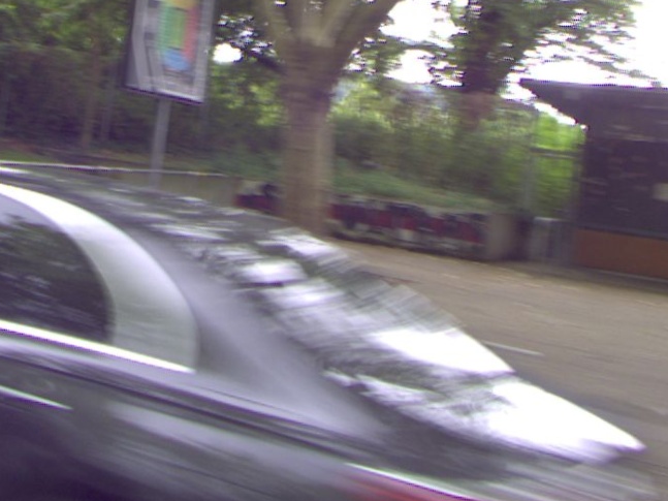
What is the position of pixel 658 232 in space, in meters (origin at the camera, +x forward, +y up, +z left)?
(20.27, 0.38, -5.85)

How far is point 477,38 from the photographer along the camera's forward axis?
26.6 metres

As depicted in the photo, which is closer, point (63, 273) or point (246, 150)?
point (63, 273)

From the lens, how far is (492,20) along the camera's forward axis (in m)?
27.3

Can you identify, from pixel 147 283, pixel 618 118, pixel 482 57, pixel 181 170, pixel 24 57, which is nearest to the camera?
pixel 147 283

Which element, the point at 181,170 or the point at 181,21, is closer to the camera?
the point at 181,21

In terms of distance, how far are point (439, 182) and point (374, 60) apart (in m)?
11.0

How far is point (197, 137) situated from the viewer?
24.4 metres

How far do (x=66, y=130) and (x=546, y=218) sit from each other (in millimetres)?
11961

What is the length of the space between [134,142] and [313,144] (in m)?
11.7

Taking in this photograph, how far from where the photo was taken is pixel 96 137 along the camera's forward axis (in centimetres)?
2454

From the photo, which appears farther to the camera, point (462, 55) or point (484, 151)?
point (462, 55)

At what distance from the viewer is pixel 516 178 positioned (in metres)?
21.4

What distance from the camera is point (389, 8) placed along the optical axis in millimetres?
12793

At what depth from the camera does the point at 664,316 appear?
14519 mm

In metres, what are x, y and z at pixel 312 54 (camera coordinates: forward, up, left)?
(13.37, 2.48, 0.31)

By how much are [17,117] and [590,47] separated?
528 inches

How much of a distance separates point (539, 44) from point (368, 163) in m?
6.24

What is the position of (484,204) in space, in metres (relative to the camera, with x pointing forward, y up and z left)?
(19.26, 0.84, -2.64)

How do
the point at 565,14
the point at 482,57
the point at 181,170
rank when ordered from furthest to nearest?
the point at 482,57 → the point at 565,14 → the point at 181,170

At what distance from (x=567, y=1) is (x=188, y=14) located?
31.7ft

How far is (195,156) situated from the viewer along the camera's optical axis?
77.1 ft

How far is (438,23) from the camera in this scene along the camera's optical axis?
32302 millimetres
